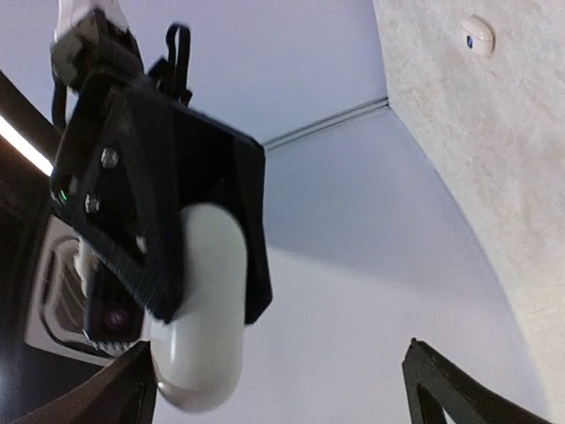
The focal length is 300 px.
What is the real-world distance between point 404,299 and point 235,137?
1.892 ft

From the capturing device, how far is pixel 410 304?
572 millimetres

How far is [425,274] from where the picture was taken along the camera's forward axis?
23.30 inches

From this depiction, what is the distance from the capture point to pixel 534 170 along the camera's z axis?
29.2 cm

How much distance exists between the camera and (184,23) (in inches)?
23.56

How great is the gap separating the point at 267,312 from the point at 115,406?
644 mm

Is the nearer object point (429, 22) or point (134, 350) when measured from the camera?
point (134, 350)

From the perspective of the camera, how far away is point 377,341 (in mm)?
556

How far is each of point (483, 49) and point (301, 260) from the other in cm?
58.3

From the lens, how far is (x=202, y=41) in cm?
64.9

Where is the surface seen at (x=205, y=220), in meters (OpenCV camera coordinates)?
(-0.021, 0.004, 0.084)

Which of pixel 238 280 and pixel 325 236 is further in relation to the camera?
pixel 325 236

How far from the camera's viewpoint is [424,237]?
0.636m

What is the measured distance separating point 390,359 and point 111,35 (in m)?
0.660

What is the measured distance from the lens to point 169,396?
71 mm

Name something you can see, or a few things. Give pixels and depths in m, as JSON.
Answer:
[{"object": "white charging case", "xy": [203, 300], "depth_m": 0.075}]

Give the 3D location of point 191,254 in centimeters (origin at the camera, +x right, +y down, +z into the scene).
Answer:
(-2.4, 1.3, 7.8)

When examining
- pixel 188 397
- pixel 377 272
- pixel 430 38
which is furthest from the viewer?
pixel 377 272
